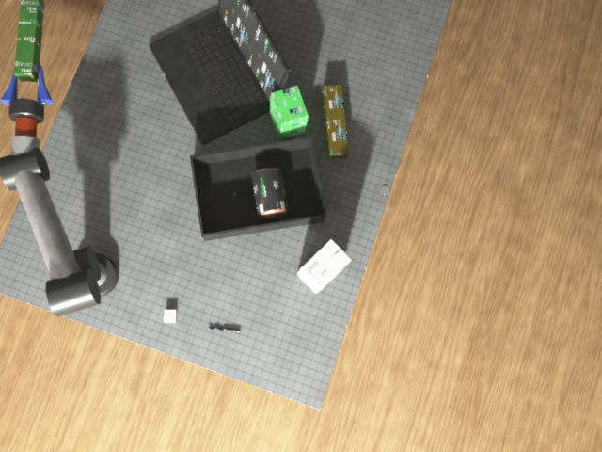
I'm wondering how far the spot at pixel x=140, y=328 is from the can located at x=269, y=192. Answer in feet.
About 1.5 feet.
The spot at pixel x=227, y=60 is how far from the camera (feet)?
About 5.0 feet.
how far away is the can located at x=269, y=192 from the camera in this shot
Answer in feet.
About 4.6 feet.
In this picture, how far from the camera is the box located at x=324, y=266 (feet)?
About 4.2 feet.
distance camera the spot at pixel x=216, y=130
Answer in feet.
About 4.8 feet.
